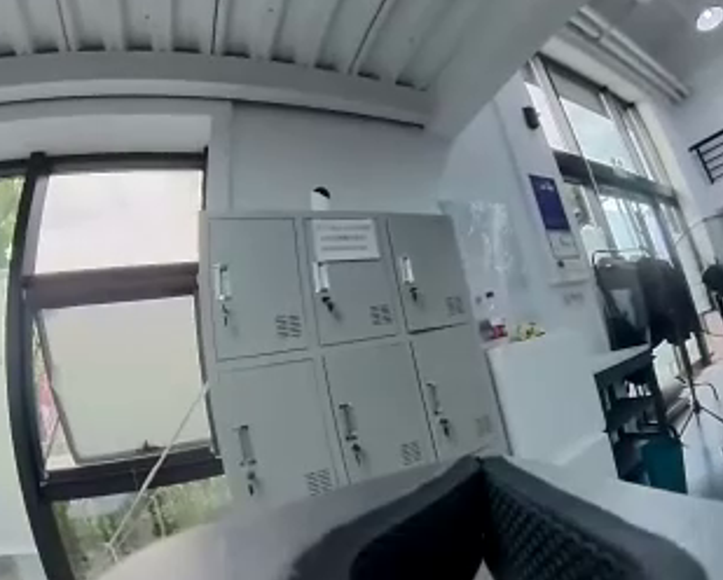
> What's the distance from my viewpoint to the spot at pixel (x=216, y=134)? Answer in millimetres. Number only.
1663
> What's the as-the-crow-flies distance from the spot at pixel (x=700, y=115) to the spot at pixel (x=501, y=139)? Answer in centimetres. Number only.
585.4
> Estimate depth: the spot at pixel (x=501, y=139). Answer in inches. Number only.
93.5
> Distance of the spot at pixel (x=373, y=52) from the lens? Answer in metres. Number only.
1.795
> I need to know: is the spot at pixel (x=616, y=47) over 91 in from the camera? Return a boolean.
true
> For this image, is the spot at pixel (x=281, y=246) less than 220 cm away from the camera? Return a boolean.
true
